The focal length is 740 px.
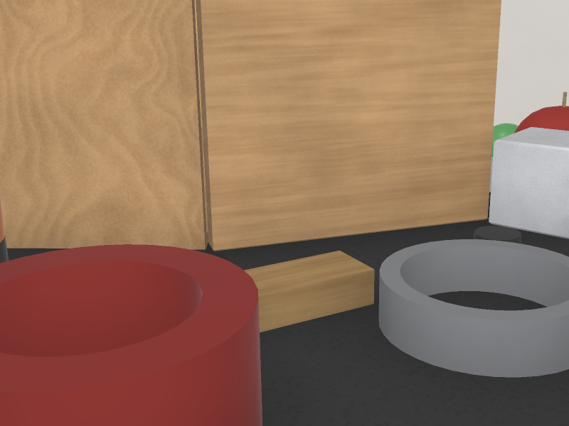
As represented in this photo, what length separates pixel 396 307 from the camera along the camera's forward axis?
0.999ft

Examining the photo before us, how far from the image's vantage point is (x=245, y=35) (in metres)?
0.391

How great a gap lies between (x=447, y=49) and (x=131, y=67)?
0.181 metres

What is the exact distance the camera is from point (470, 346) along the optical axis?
283 millimetres

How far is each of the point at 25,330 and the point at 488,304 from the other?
207 mm

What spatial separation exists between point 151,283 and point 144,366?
8.0 cm

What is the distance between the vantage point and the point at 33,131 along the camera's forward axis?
41.7 centimetres

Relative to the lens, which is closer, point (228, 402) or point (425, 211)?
point (228, 402)

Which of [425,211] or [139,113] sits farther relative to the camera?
[425,211]

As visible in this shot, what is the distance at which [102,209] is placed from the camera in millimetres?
428

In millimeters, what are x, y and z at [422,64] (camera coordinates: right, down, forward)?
(80, -86, 425)

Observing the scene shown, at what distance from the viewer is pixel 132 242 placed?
43.2 cm

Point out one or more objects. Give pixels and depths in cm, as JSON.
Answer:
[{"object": "block", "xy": [311, 288], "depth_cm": 33.2}]

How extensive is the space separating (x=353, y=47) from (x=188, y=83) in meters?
0.094

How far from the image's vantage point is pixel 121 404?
0.634 feet

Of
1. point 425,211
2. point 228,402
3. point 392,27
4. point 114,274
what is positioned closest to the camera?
point 228,402

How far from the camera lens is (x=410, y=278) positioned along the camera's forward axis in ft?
1.140

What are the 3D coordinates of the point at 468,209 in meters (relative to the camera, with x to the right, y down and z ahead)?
(0.115, -0.002, 0.461)
